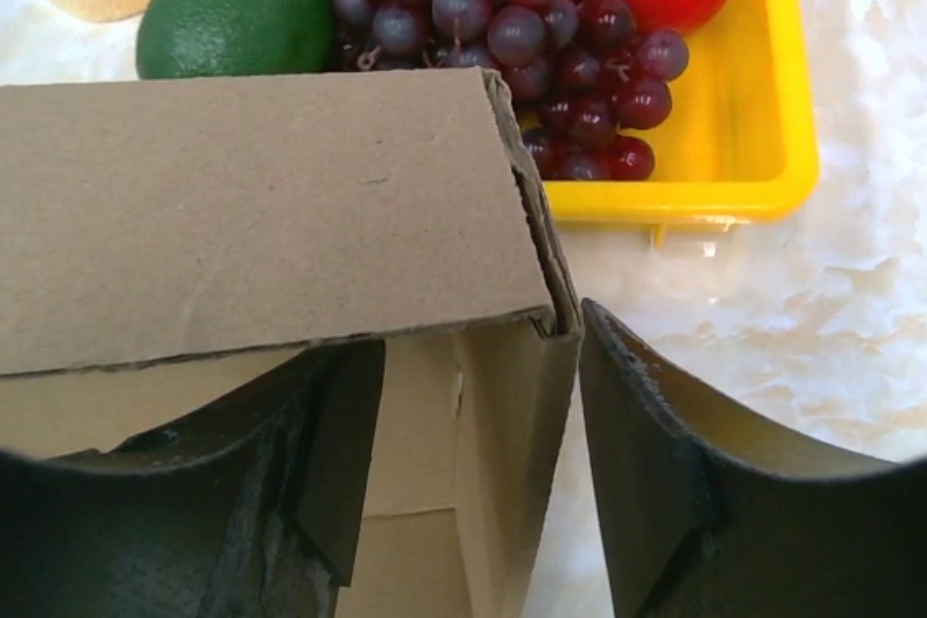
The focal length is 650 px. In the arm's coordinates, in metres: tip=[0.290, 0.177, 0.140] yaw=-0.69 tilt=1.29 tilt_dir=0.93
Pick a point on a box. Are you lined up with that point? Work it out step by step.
Box: at (189, 242)
Spot straight below the gripper: (481, 317)
Offset right in the image ≈ -0.032 m
Offset up in the image ≈ -0.005 m (measured parallel to the ground, though from here the point appears above the landing spot)
Image right, in the arm's axes = (cos(yaw), sin(yaw)) = (cos(-0.69), sin(-0.69)) = (0.771, -0.637)
Image up, in the arm's axes = (-sin(yaw), cos(yaw)) = (0.637, 0.771)
Move = offset right × image right + offset up × image up = -0.032 × (0.771, -0.637) + (-0.005) × (0.637, 0.771) = (-0.028, 0.017) m
Target = tip + move = (0.290, 0.177) + (-0.028, 0.017) = (0.262, 0.194) m
Length of the move = √((-0.028)² + 0.017²) = 0.033 m
Lined up (within 0.02 m)? 0.033 ≥ 0.02, so no
